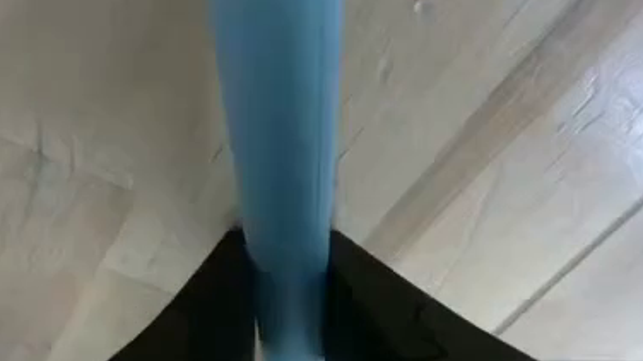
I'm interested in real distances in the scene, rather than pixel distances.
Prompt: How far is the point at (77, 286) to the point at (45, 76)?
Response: 0.039 metres.

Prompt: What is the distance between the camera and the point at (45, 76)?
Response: 0.068 metres.

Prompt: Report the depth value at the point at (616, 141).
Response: 0.091 metres.

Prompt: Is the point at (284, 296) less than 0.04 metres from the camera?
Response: No.

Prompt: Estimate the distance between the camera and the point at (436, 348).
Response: 0.067 metres.

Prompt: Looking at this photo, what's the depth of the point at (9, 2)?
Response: 0.061 metres.

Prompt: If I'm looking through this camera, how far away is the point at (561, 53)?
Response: 0.080 metres.

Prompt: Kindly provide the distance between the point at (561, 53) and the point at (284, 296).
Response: 0.055 metres.

